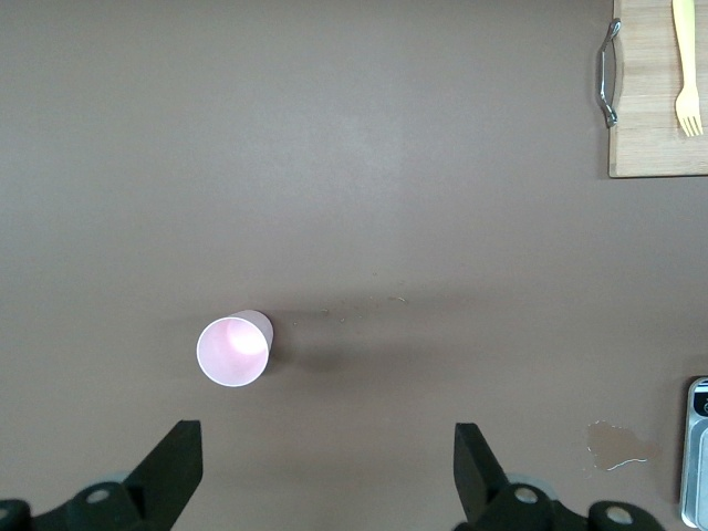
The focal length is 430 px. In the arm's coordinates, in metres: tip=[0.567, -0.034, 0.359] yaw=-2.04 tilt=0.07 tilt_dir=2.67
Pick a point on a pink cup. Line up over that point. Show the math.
Pink cup: pixel (235, 343)
Where the gripper would land: (349, 274)
Error right in the picture: about -0.144 m
Error up in the picture: about -0.083 m
Picture right, in the arm's axes = (cos(yaw), sin(yaw)) = (cos(-2.04), sin(-2.04)) = (-0.452, -0.892)
Picture up, in the arm's axes = (-sin(yaw), cos(yaw)) = (0.892, -0.452)
Move = error right * picture right + error up * picture up = -0.144 * (-0.452, -0.892) + (-0.083) * (0.892, -0.452) = (-0.009, 0.166) m
Target = tip + move = (0.567, -0.034) + (-0.009, 0.166) = (0.558, 0.132) m
Length of the move = sqrt((-0.009)^2 + 0.166^2) = 0.166 m
Lined up already (within 0.02 m)? 0.166 >= 0.02, so no
